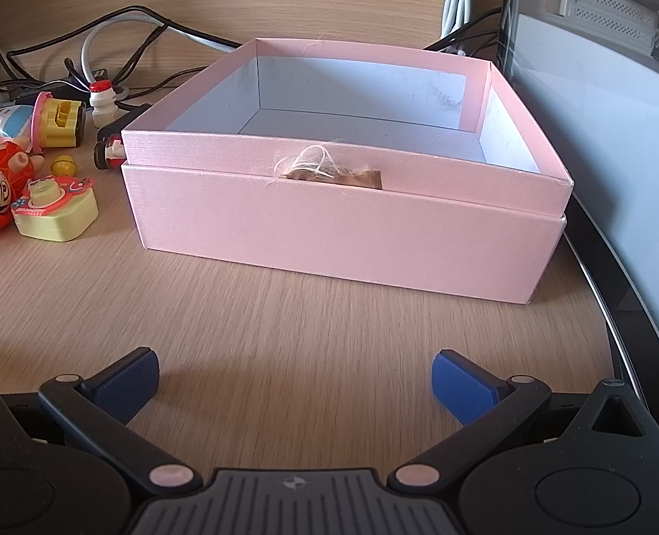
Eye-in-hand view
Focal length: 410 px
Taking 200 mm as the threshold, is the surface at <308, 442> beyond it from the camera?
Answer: No.
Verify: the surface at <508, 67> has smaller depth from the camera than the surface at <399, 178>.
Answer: No.
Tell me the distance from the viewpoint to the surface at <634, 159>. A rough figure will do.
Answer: Approximately 156 mm.
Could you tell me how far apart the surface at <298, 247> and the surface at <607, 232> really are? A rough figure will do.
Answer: Approximately 157 mm.
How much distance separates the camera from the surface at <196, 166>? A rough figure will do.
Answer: Approximately 177 mm.
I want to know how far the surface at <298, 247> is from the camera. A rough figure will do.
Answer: Approximately 195 mm.
